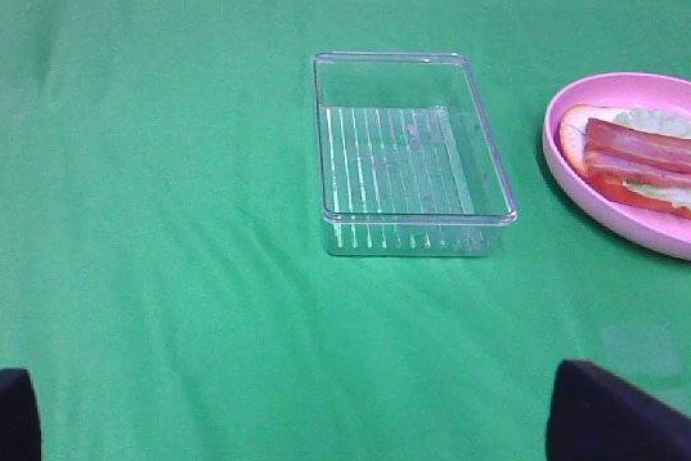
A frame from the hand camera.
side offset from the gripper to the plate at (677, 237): right by 0.277 metres
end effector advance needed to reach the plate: 0.321 metres
